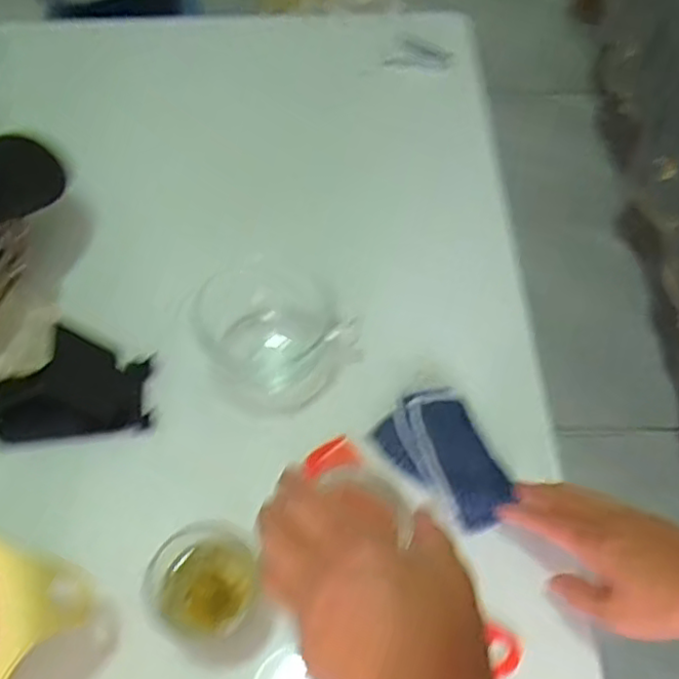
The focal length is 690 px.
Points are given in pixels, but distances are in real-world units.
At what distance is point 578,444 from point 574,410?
5.4cm

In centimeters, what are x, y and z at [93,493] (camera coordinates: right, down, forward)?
(-19.8, 12.4, 55.3)

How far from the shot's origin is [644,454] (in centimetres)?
108.1

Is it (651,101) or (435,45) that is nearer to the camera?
(435,45)

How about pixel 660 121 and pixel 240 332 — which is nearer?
pixel 240 332

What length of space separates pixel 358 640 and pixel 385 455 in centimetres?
29.6

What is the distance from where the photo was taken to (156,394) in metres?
0.580

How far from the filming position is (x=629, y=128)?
50.83 inches

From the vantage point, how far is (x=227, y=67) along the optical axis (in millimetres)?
823

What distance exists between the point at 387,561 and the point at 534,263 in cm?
109.2

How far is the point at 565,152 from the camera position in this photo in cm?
143.9

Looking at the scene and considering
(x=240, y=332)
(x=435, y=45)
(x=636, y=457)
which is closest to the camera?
(x=240, y=332)

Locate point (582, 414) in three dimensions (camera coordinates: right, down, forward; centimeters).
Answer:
(38.8, 12.1, 109.8)

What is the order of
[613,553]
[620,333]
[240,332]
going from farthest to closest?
1. [620,333]
2. [240,332]
3. [613,553]

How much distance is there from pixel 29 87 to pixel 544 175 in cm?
101.1

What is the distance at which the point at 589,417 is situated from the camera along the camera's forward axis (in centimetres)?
109.9

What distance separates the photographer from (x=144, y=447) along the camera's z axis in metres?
0.560

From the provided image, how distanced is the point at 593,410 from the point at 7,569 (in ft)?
3.020

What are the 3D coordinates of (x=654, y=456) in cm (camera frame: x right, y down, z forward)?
(49.7, 18.5, 108.1)

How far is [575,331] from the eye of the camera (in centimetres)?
130.8

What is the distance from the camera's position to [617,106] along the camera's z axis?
127.5 centimetres

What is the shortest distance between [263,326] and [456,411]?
18.0 cm
